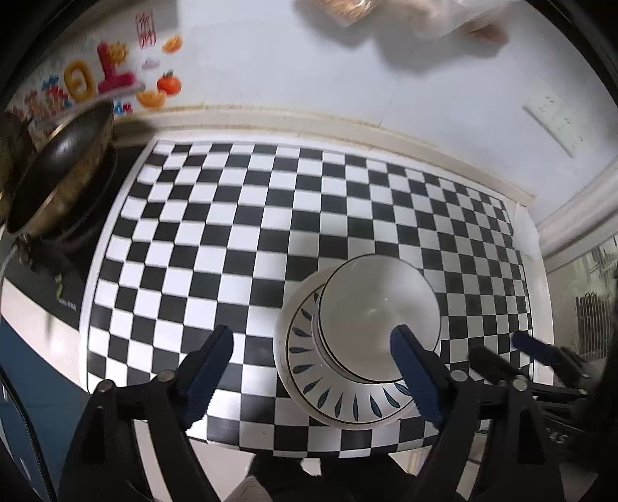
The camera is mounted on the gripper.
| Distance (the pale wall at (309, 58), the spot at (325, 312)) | 0.376 meters |
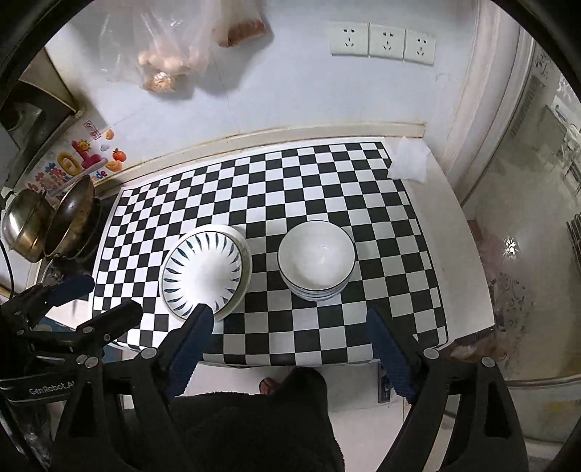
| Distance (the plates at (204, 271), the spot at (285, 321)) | 0.180 meters |
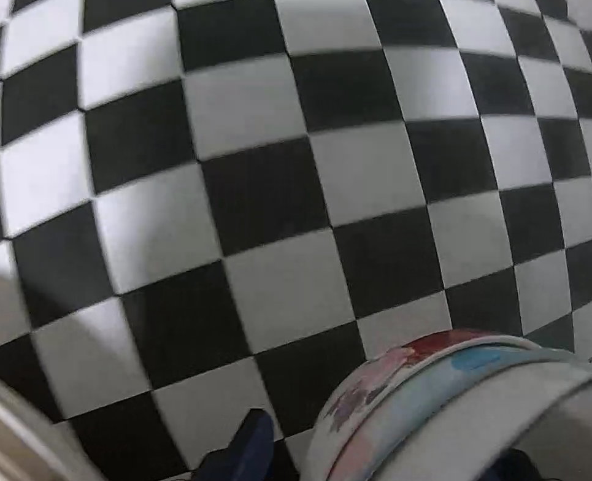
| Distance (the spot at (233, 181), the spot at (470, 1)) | 0.163 meters |
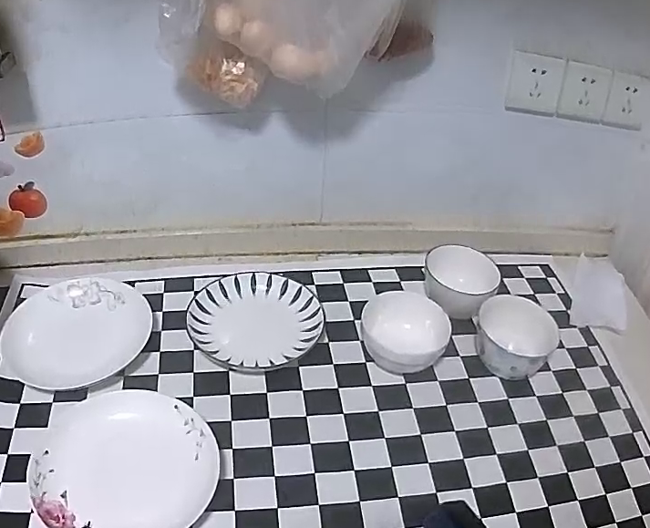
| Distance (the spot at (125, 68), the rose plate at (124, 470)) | 0.472 meters |
